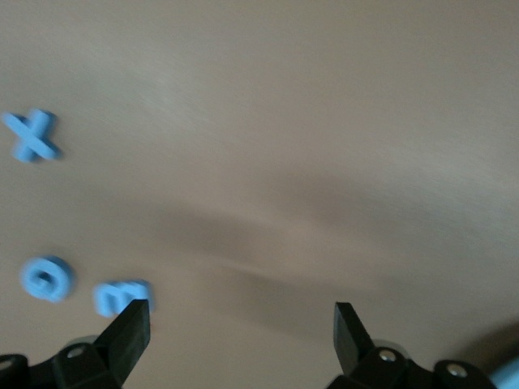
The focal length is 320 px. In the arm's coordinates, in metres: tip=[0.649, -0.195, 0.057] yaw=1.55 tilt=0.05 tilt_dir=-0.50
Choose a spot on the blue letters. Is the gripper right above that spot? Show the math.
Blue letters: pixel (47, 278)
Going straight down, the gripper lands at: (249, 272)
Error right in the picture ≈ -0.149 m
Error up in the picture ≈ -0.002 m
Picture right, in the arm's axes = (cos(yaw), sin(yaw)) = (cos(1.55), sin(1.55)) = (0.021, 1.000)
Picture up, in the arm's axes = (-sin(yaw), cos(yaw)) = (-1.000, 0.021)
Move = error right * picture right + error up * picture up = -0.149 * (0.021, 1.000) + (-0.002) * (-1.000, 0.021) = (-0.001, -0.149) m
Target = tip + move = (0.649, -0.195) + (-0.001, -0.149) = (0.648, -0.344) m
Length of the move = sqrt((-0.001)^2 + (-0.149)^2) = 0.149 m
Lined up (within 0.02 m)? 0.149 >= 0.02, so no
